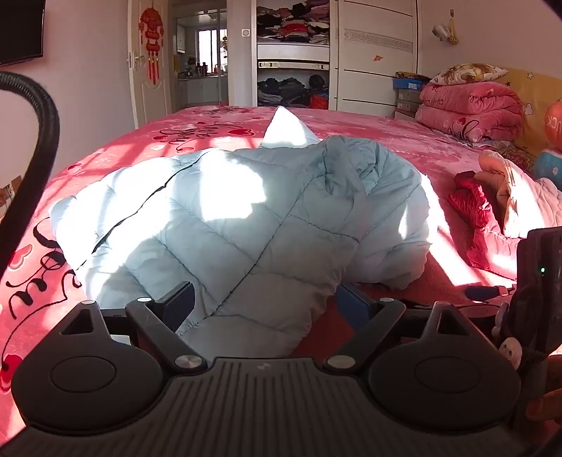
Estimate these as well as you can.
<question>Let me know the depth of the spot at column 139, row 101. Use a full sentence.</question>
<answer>The spot at column 139, row 101 sits 2045 millimetres from the camera.</answer>
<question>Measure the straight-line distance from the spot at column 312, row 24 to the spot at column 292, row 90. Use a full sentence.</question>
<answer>The segment joining the spot at column 312, row 24 and the spot at column 292, row 90 has a length of 699 millimetres.</answer>
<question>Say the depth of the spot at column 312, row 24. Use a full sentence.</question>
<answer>The photo places the spot at column 312, row 24 at a depth of 1831 millimetres.</answer>
